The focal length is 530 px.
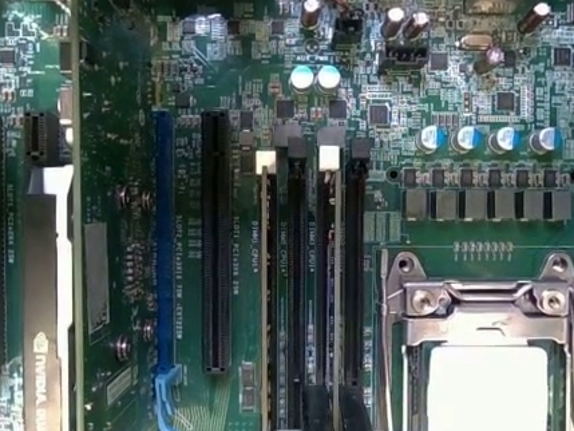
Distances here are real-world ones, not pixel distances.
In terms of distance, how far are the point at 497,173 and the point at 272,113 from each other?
0.08 metres

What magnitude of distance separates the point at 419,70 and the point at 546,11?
4.5cm

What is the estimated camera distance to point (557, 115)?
191mm

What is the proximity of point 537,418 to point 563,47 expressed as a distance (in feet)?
0.44

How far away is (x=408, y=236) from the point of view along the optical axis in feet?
0.62

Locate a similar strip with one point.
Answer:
[268,303]

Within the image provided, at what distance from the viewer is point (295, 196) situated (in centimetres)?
18.4

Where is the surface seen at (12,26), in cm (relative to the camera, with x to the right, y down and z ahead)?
(-9.8, -6.8, 19.2)

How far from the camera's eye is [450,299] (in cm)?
18.4

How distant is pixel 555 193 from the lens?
18.5 centimetres

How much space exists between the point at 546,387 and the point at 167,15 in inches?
7.44

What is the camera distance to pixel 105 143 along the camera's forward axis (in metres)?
0.13

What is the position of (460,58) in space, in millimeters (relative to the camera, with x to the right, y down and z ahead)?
(63, -56, 191)

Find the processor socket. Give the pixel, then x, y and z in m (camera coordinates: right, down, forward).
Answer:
(483, 383), at (0.069, 0.059, 0.181)

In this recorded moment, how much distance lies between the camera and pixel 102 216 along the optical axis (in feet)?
0.43

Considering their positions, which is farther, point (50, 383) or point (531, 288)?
point (531, 288)

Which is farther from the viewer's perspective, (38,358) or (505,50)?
(505,50)

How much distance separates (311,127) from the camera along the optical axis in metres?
0.19
